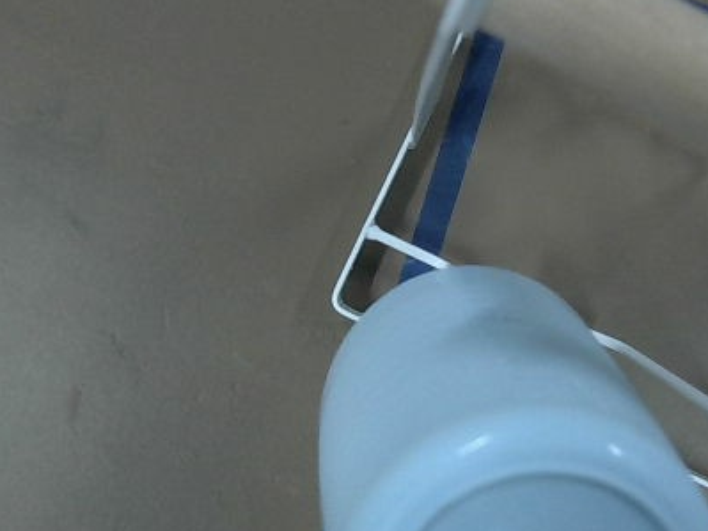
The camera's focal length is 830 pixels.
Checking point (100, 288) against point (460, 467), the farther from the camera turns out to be point (100, 288).
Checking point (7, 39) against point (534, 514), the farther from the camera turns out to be point (7, 39).
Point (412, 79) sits 267 millimetres from the camera.
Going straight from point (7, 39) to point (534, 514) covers 230 millimetres.
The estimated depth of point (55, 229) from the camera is 275 millimetres.
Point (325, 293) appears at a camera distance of 271 millimetres.
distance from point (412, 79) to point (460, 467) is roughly 170 millimetres
